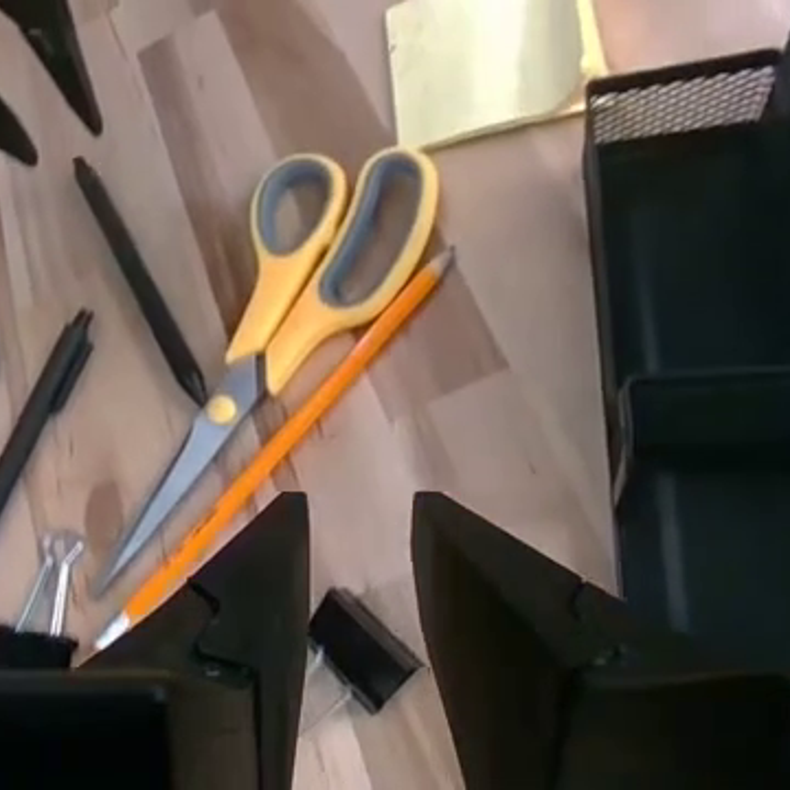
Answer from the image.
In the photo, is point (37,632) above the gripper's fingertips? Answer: nope
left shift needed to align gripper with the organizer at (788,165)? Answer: nope
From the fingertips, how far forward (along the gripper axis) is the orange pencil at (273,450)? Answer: approximately 12.3 centimeters
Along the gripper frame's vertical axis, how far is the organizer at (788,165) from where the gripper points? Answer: up: 4.6 centimeters
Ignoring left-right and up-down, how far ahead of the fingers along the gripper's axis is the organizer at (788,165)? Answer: approximately 12.3 centimeters
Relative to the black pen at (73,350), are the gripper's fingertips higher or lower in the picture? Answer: lower
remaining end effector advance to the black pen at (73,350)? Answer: approximately 17.6 centimeters
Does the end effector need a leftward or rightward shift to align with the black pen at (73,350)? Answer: left
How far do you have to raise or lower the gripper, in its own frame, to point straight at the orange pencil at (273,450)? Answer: down: 4.6 centimeters
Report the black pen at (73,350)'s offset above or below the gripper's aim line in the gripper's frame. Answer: down: 2.7 centimeters
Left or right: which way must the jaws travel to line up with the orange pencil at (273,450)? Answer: left
